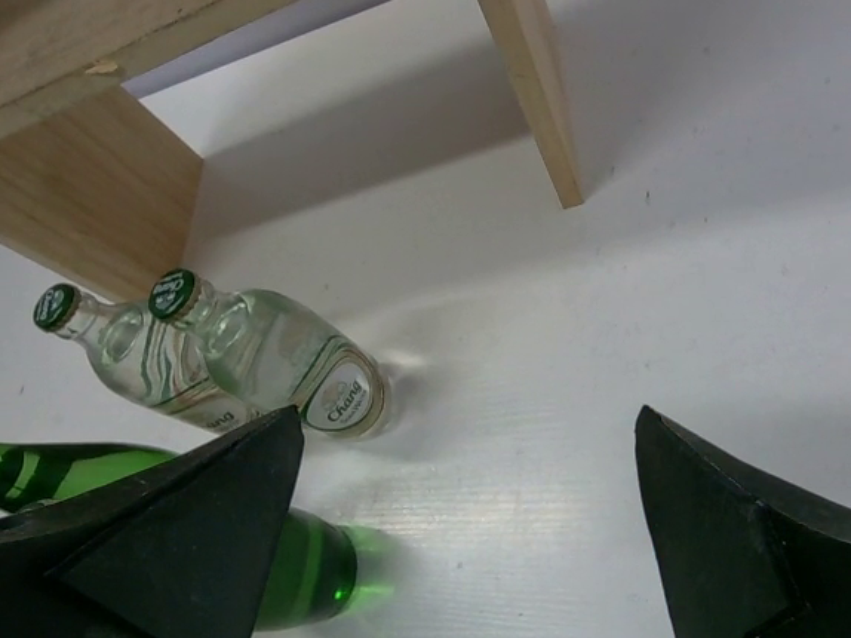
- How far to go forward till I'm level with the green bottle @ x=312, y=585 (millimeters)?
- Approx. 25 mm.
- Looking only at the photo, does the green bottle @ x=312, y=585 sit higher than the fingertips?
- No.
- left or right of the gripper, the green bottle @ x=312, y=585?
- Left.
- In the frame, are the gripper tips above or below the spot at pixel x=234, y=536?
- Above.
